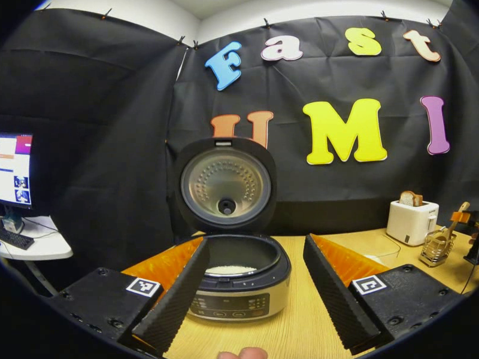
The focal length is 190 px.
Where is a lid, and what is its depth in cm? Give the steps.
Location: (224, 177)
Edges: (175, 186), (275, 184)
Apparent size = sqrt((275 - 175)**2 + (186 - 184)**2) = 100 px
Physical size ~ 21.8 cm
Distance = focal length * physical size / apparent size = 190 * 21.8 / 100 = 41.4 cm
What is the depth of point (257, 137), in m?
0.847
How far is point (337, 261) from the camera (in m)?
0.096
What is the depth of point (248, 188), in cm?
41.0
